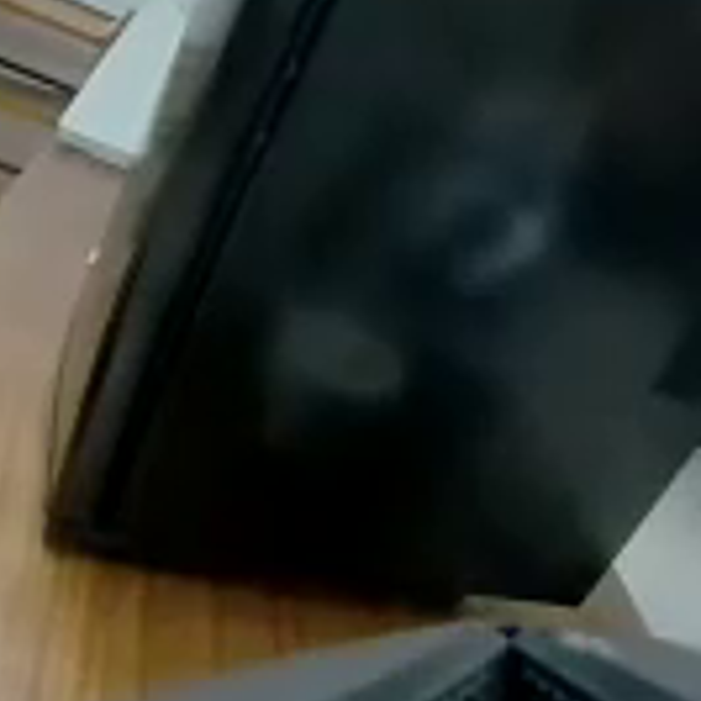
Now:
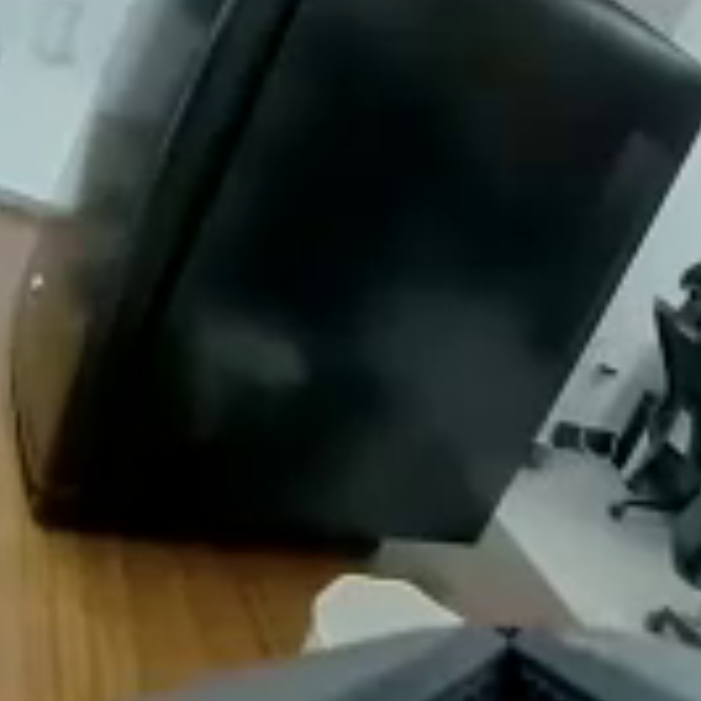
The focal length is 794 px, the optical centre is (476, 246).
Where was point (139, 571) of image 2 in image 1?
[172, 590]
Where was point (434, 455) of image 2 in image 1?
[550, 477]
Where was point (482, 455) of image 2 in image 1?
[611, 480]
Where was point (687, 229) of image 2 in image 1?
out of view
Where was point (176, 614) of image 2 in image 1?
[199, 660]
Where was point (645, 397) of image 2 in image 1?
out of view
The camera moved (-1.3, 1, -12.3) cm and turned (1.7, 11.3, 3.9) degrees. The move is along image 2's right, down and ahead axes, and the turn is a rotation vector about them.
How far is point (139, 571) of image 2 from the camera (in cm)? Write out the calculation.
Match in image 1: (172, 590)
Lens distortion: too large to triangulate
Estimated depth: about 49.1 cm
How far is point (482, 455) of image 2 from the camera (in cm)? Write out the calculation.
Match in image 1: (611, 480)
Lens distortion: too large to triangulate
Estimated depth: about 64.6 cm
